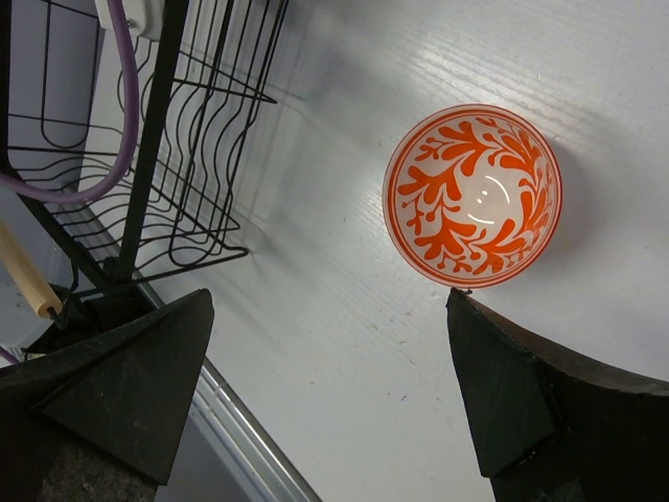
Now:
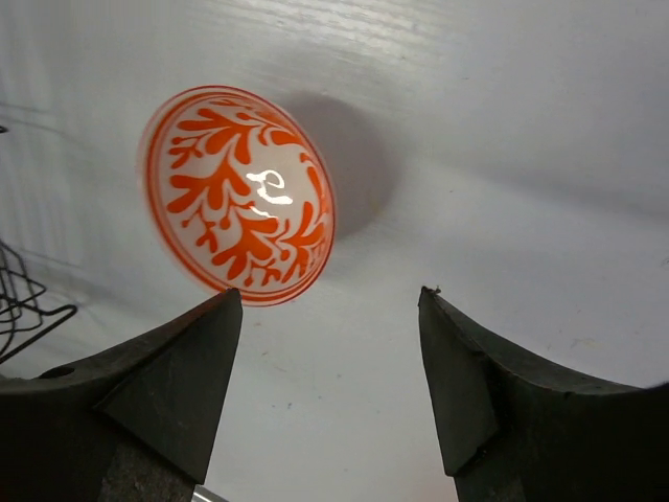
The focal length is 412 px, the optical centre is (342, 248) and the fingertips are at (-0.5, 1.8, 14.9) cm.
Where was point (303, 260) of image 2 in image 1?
[496, 263]
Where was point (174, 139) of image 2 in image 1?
[429, 138]
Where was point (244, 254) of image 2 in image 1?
[439, 245]
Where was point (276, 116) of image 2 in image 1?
[522, 143]
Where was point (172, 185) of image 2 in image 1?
[408, 173]
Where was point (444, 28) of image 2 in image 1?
out of view
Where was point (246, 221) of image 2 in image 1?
[447, 220]
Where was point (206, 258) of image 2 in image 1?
[411, 237]
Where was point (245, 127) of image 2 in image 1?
[483, 146]
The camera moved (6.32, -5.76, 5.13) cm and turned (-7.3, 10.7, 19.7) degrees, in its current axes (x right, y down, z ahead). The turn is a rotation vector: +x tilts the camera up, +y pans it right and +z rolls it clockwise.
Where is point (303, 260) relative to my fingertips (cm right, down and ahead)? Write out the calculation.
In image 1: (496, 263)
Lens distortion: small
Without the rotation = (496, 263) rotated by (7.3, -10.7, -19.7) degrees = (403, 174)
Shift in x = 403 - 303 = 100 px
Pixels from centre = 403 - 342 = 61 px
Depth = (focal length * move right - pixels from centre * move ahead) / shift = (412 * 6.32 - 61 * 5.13) / 100 = (2603.84 - 312.93) / 100 = 2290.91 / 100 = 22.9 cm
Right of the camera = (x - centre x) * depth / focal length = (303 - 342) * 22.9 / 412 = -2.2 cm
Down from the camera = (y - centre y) * depth / focal length = (260 - 248) * 22.9 / 412 = 0.7 cm
From the fingertips = (right, down, depth) - fingertips = (-2.2, 0.7, 22.9) - (-0.5, 1.8, 14.9) = (-1.7, -1.1, 8.0) cm
Is that point where the fingertips would close? no
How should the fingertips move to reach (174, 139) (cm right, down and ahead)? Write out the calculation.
In image 1: (429, 138)
Lens distortion: small
Without the rotation = (429, 138) rotated by (7.3, -10.7, -19.7) degrees = (302, 71)
Shift in x = 302 - 174 = 128 px
Pixels from centre = 302 - 342 = -40 px
Depth = (focal length * move right - pixels from centre * move ahead) / shift = (412 * 6.32 - (-40) * 5.13) / 128 = (2603.84 - (-205.2)) / 128 = 2809.04 / 128 = 21.9 cm
Right of the camera = (x - centre x) * depth / focal length = (174 - 342) * 21.9 / 412 = -8.9 cm
Down from the camera = (y - centre y) * depth / focal length = (139 - 248) * 21.9 / 412 = -5.8 cm
From the fingertips = (right, down, depth) - fingertips = (-8.9, -5.8, 21.9) - (-0.5, 1.8, 14.9) = (-8.4, -7.6, 7.0) cm
Is that point where the fingertips would close? no
